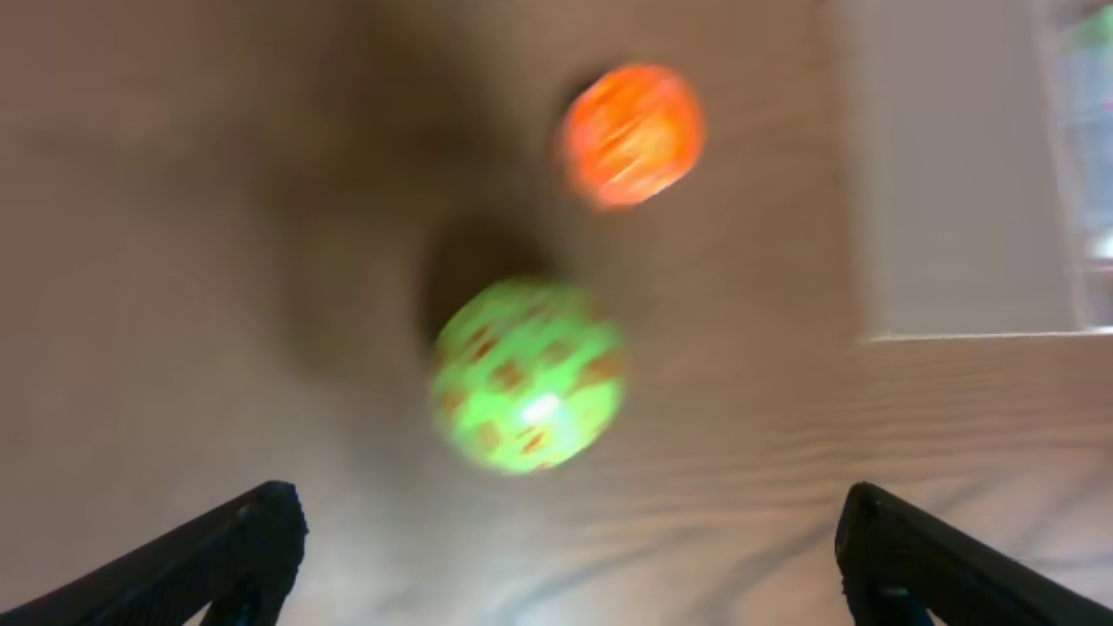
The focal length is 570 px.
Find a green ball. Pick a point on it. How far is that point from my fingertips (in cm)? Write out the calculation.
Where the fingertips would meet: at (555, 514), depth ≈ 9.5 cm
Green ball: at (527, 376), depth ≈ 16.8 cm
Ahead = object depth - fingertip depth = 16.8 - 9.5 = 7.3 cm
Right of the fingertips ≈ -0.9 cm
Down from the fingertips ≈ -1.5 cm
Distance = √(ahead² + right² + down²) = √(7.3² + (-0.9)² + (-1.5)²) = 7.5 cm
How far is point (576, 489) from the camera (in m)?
0.236
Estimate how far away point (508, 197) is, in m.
0.234
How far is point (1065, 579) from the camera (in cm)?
30.4
